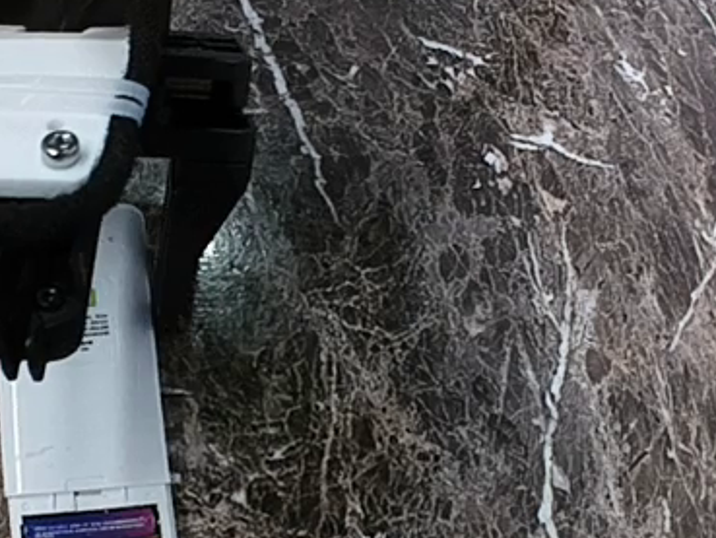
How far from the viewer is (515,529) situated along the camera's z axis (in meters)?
0.250

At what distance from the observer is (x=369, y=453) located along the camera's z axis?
0.242 meters

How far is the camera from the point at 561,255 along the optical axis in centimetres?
31.7

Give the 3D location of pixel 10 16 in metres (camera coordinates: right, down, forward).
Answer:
(-0.086, -0.067, 0.147)

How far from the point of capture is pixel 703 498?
0.958 ft

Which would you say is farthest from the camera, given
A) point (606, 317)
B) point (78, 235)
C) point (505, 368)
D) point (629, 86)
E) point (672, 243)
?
point (629, 86)

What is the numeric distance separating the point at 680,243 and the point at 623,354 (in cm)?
9.4

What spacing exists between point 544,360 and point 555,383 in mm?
12

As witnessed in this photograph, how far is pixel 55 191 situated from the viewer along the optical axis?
102mm

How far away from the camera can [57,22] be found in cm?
14.6

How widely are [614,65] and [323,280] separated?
0.887 feet

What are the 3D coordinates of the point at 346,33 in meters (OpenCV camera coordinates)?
(-0.004, -0.121, 0.330)

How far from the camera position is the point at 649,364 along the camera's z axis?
1.020 ft

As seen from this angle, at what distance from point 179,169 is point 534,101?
0.248 meters

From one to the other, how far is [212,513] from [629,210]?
10.63 inches

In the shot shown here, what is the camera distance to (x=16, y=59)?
0.383 feet

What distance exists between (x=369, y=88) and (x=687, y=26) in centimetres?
32.9

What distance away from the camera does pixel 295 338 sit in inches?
9.88

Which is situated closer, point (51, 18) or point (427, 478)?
point (51, 18)

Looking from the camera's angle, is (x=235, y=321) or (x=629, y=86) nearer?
(x=235, y=321)

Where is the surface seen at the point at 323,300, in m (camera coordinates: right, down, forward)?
(-0.014, 0.012, 0.261)

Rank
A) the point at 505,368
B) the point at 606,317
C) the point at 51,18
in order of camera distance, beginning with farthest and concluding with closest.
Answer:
1. the point at 606,317
2. the point at 505,368
3. the point at 51,18

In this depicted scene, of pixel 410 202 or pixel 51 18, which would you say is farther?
pixel 410 202
